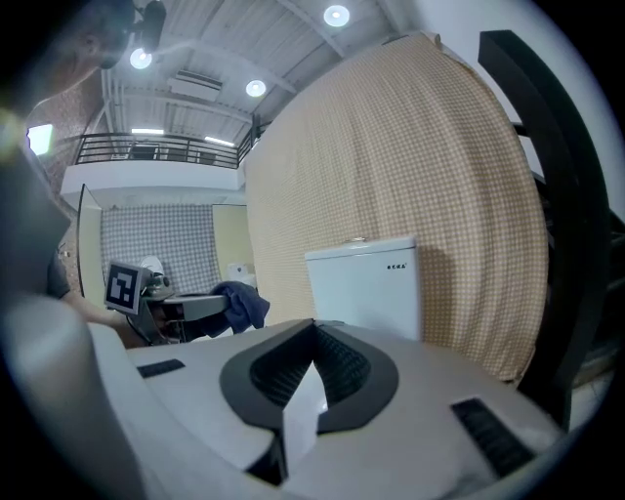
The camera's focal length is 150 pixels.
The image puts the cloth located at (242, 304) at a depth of 20.9 cm.
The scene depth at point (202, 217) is 226.2 cm.
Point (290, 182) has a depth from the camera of 84.9 cm.
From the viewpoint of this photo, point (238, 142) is 363.9 cm away.
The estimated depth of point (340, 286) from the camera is 42.6 cm.
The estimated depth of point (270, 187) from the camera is 100.0 cm.
